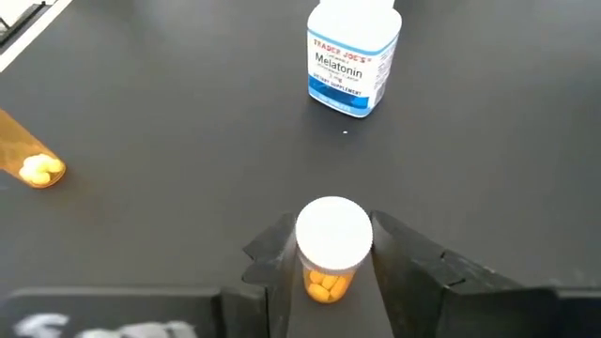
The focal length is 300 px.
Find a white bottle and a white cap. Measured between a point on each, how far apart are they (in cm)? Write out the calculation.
White bottle: at (353, 26), depth ≈ 16.1 cm
White cap: at (334, 234), depth ≈ 10.3 cm
Offset in the image plane ≈ 10.0 cm
Depth offset = 16.1 − 10.3 = 5.8 cm
Straight-line distance = √(offset in the image plane² + depth offset²) = √(10.0² + 5.8²) = 11.6 cm
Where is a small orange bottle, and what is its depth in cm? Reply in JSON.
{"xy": [30, 161], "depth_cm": 17.6}
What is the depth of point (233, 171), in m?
0.19
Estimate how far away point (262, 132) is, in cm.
20.7
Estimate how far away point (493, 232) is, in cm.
16.5
